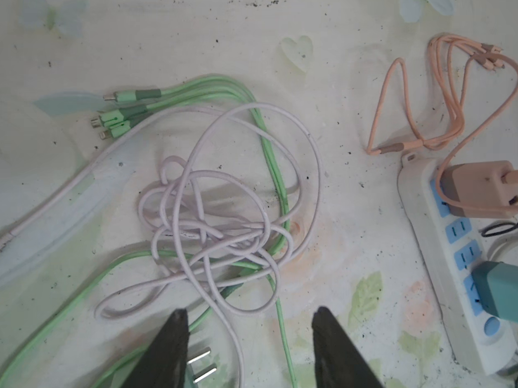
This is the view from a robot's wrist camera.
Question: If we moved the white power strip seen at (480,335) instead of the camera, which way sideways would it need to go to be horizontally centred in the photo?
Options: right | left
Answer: left

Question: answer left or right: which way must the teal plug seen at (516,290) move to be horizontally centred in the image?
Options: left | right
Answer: left

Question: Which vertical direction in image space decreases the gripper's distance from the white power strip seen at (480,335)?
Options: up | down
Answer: down

